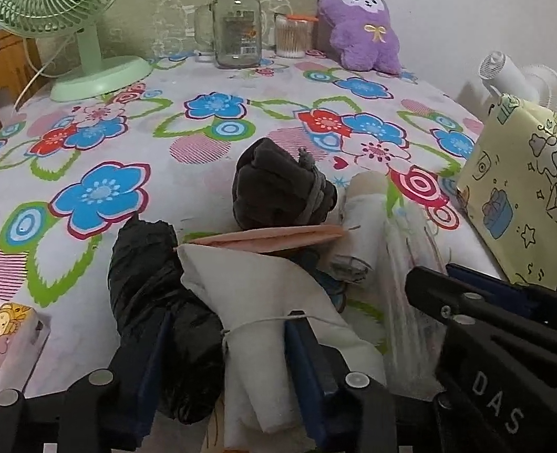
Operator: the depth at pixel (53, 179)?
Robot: Maybe 0.233m.
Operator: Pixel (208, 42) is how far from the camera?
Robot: The depth is 0.537m.
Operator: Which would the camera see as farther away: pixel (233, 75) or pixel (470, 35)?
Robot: pixel (470, 35)
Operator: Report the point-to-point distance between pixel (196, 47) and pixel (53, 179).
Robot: My estimate is 0.435m.
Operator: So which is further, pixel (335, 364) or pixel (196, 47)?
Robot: My answer is pixel (196, 47).
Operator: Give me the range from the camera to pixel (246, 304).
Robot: Close to 0.110m.
